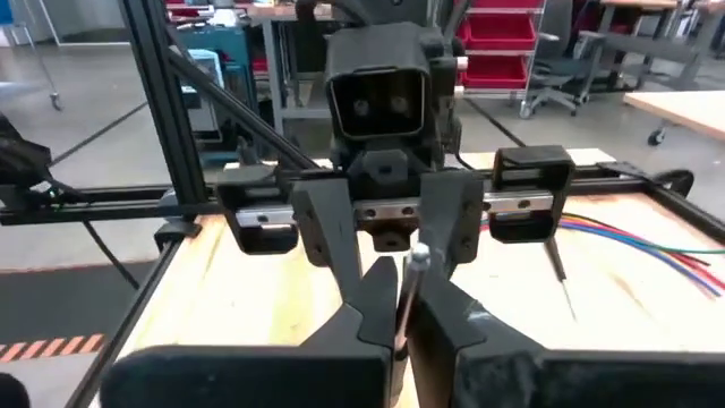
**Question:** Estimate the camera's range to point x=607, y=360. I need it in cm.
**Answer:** ~3.5cm

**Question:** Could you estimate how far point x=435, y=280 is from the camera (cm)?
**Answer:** ~8.6cm

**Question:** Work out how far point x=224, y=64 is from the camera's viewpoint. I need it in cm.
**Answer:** ~210.7cm

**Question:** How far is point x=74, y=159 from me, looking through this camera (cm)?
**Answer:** ~256.9cm

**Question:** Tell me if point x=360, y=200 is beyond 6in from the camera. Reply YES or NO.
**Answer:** YES

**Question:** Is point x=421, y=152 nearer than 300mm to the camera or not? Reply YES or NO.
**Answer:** YES

